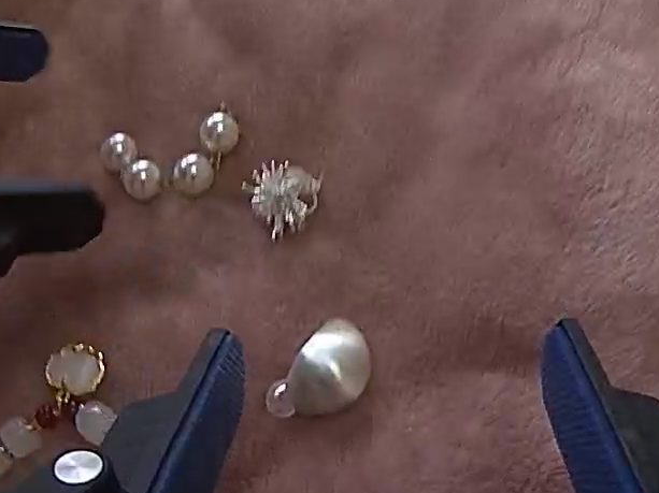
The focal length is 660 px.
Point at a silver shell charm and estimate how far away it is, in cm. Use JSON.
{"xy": [329, 368], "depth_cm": 14.3}
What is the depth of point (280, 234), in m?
0.172
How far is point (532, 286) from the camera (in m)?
0.151
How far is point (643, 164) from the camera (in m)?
0.166
